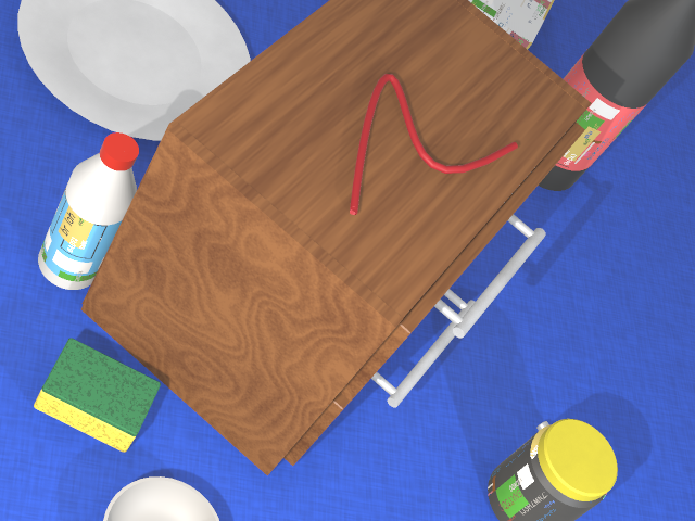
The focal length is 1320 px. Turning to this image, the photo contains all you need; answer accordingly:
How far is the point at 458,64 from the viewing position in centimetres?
117.0

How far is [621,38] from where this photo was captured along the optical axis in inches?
54.07

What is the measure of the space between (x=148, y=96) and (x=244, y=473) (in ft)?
1.389

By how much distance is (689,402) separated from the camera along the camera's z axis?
1.441m

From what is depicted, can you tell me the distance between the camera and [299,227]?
992 millimetres

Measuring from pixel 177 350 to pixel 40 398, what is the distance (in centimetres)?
12.4

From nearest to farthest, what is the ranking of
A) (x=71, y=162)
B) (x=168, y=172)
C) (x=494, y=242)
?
(x=168, y=172)
(x=71, y=162)
(x=494, y=242)

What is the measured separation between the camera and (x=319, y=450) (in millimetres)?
1214

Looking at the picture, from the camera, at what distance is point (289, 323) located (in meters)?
1.041

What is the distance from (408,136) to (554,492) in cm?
35.0

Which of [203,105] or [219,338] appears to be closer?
[203,105]

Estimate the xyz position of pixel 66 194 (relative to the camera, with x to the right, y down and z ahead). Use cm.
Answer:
(-24.0, -5.6, 111.8)

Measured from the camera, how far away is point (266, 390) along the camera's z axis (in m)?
1.106

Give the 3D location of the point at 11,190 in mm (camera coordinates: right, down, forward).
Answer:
(-316, -66, 1231)

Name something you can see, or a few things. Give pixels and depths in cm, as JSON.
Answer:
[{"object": "bottle", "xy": [89, 214], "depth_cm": 110.7}, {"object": "plate", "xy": [130, 56], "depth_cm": 137.9}, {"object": "jar", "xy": [554, 474], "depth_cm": 117.5}]

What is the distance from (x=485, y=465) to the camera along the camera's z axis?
1.283 metres

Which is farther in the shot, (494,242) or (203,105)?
(494,242)

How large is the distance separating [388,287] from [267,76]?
20.6cm
